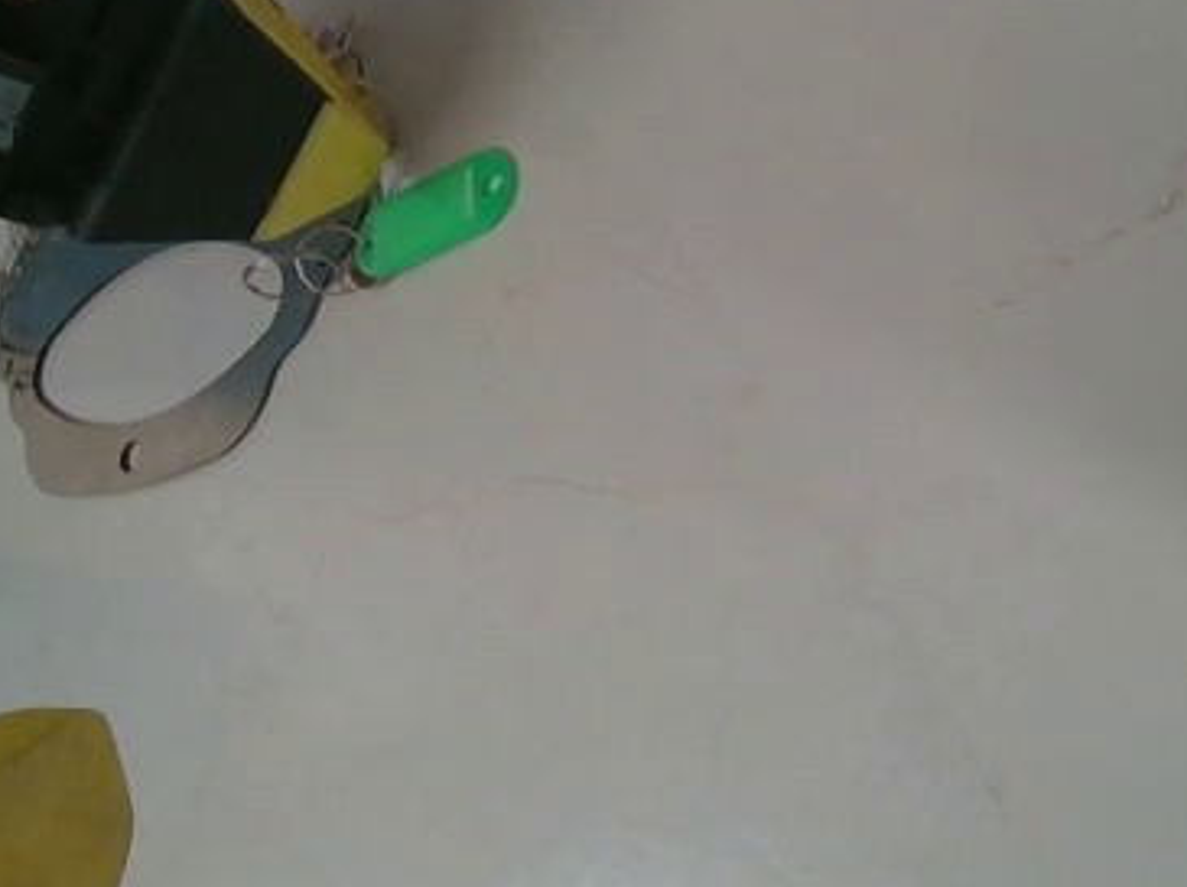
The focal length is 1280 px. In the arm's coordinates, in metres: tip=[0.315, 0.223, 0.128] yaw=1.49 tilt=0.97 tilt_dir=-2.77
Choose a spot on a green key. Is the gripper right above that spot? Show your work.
Green key: pixel (434, 222)
Where the gripper would land: (1146, 795)
Error right in the image ≈ -0.149 m
Error up in the image ≈ 0.125 m
Image right, in the arm's axes = (cos(yaw), sin(yaw)) = (cos(1.49), sin(1.49)) = (0.081, 0.997)
Image up, in the arm's axes = (-sin(yaw), cos(yaw)) = (-0.997, 0.081)
Move = error right · image right + error up · image up = -0.149 · (0.081, 0.997) + 0.125 · (-0.997, 0.081) = (-0.137, -0.138) m
New position = tip + move = (0.315, 0.223) + (-0.137, -0.138) = (0.178, 0.085) m
Distance to move = √((-0.137)² + (-0.138)²) = 0.194 m
Lined up (within 0.02 m)? 0.194 ≥ 0.02, so no
